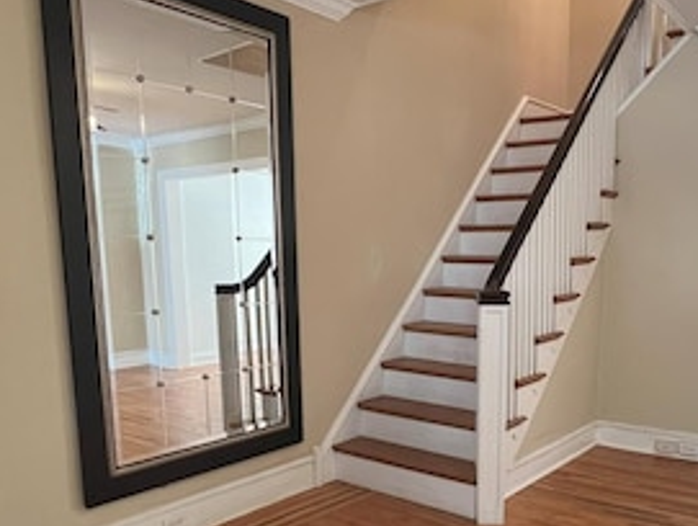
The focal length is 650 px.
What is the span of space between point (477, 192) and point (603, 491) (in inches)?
88.1

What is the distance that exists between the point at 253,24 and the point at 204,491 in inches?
85.5

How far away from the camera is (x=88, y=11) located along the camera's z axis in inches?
105

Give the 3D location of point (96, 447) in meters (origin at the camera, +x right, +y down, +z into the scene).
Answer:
(-0.99, 0.75, 2.55)

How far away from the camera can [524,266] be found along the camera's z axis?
3.46 m

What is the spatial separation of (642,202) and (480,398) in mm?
2067

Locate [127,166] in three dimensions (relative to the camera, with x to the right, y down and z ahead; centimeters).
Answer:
(-89, -36, 281)

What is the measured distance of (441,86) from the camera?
439 cm

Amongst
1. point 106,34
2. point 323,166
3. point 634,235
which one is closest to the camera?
point 106,34

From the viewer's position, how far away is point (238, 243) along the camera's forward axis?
326 cm

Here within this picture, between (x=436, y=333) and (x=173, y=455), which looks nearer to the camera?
(x=173, y=455)

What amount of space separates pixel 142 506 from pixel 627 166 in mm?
3546

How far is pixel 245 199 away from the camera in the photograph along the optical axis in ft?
10.7

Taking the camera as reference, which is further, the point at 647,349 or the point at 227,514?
the point at 647,349

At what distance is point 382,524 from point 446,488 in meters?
0.39

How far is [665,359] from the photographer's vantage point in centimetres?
401

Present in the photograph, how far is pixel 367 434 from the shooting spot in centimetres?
377

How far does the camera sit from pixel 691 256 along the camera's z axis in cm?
398

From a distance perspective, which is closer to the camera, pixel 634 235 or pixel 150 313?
pixel 150 313

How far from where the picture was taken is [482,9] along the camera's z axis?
475cm

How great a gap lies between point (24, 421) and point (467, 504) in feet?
6.52

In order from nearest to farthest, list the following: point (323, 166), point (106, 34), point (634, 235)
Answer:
1. point (106, 34)
2. point (323, 166)
3. point (634, 235)

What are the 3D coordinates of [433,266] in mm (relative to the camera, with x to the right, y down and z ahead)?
(581, 62, 4305)
